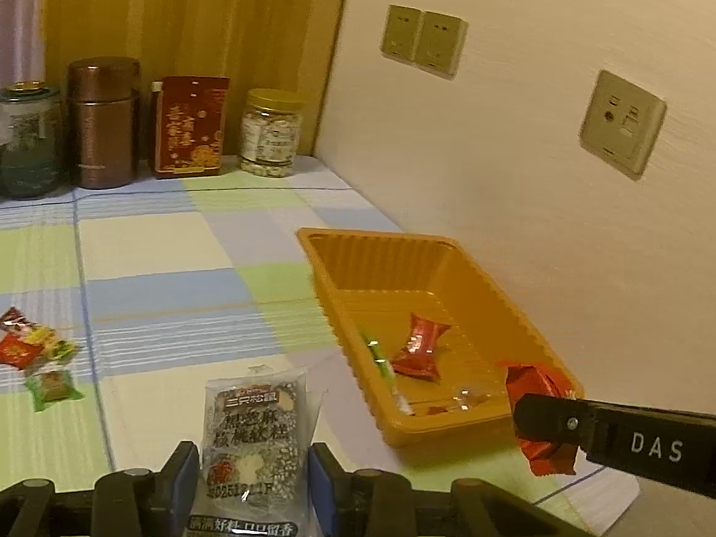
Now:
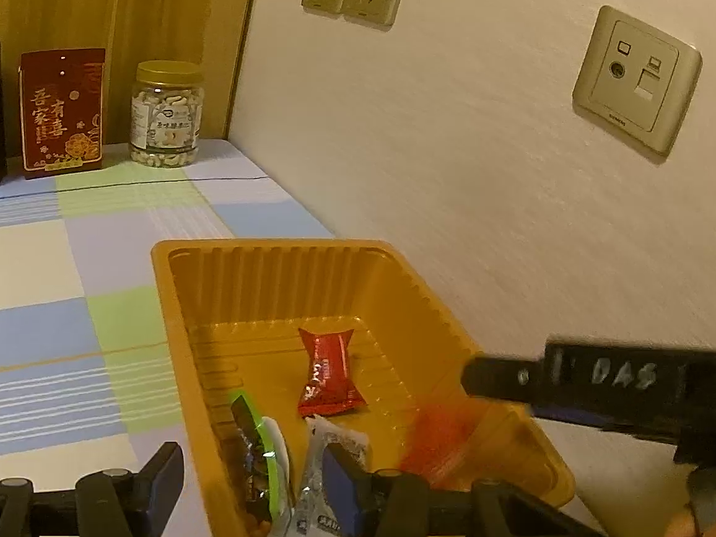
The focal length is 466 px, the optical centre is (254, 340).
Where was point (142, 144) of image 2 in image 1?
[251, 156]
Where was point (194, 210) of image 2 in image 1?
[301, 212]
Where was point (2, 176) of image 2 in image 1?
[135, 175]
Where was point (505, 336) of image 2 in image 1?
[536, 305]
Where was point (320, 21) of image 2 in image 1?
[397, 66]
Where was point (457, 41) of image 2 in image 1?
[502, 91]
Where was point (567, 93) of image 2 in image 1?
[576, 131]
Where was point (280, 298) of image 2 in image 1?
[379, 274]
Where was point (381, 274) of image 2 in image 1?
[449, 262]
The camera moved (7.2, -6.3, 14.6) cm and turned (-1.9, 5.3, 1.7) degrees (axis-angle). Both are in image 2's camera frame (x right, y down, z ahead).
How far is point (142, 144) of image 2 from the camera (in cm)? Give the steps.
Match in image 1: (251, 156)
Lens distortion: too large to triangulate
Depth by eye: about 58.4 cm
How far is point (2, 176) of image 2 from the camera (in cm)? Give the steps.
Match in image 1: (135, 175)
Lens distortion: too large to triangulate
Depth by eye: about 52.3 cm
